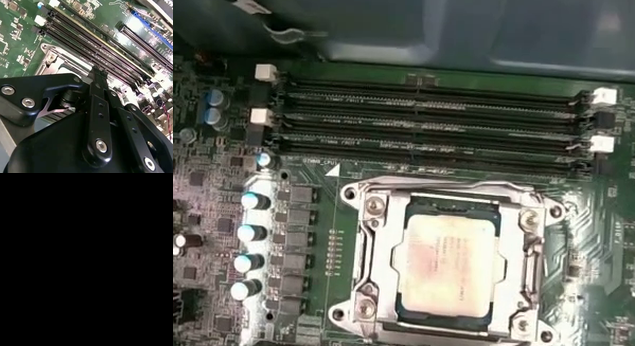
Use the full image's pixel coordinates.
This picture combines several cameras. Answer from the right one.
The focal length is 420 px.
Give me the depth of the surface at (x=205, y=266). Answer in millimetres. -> 191
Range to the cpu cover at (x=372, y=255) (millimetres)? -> 187
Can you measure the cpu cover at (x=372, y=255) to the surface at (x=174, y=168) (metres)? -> 0.10
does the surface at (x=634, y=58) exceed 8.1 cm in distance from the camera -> Yes
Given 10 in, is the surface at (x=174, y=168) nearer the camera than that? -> Yes
